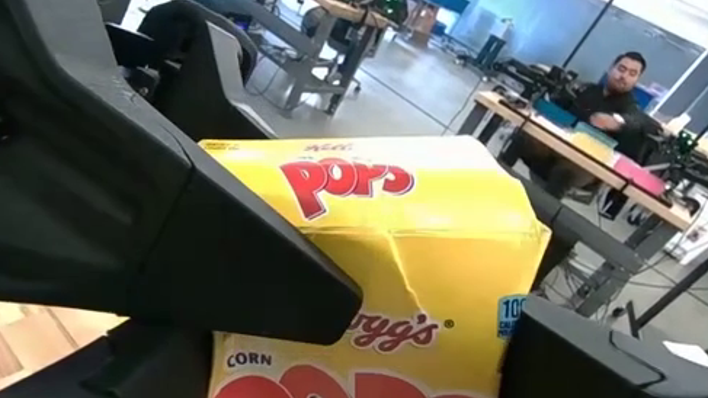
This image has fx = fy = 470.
Prompt: What is the range offset of point (333, 39) behind point (423, 273)? Reply in plain English.
Response: From the camera, point (333, 39) is more distant than point (423, 273) by 3.58 meters.

Prompt: What is the range offset of point (439, 243) behind point (141, 374)? Reply in plain English.
Response: From the camera, point (439, 243) is more distant than point (141, 374) by 0.02 meters.

Prompt: What is the range offset of point (476, 50) behind point (508, 140)? Reply in plain English.
Response: From the camera, point (476, 50) is more distant than point (508, 140) by 2.21 meters.

Prompt: Along the viewing direction, how far away is point (634, 260)? Reply in plain English.
Response: Point (634, 260) lies at roughly 2.58 meters from the camera.

Prompt: Point (439, 243) is how far from point (508, 140)? Reply in plain English.
Response: distance from point (508, 140) to point (439, 243) is roughly 3.10 meters

Prompt: Judging from the image, how far is point (634, 260) from point (476, 50)? Reply in plain English.
Response: The actual distance between point (634, 260) and point (476, 50) is close to 3.27 meters.

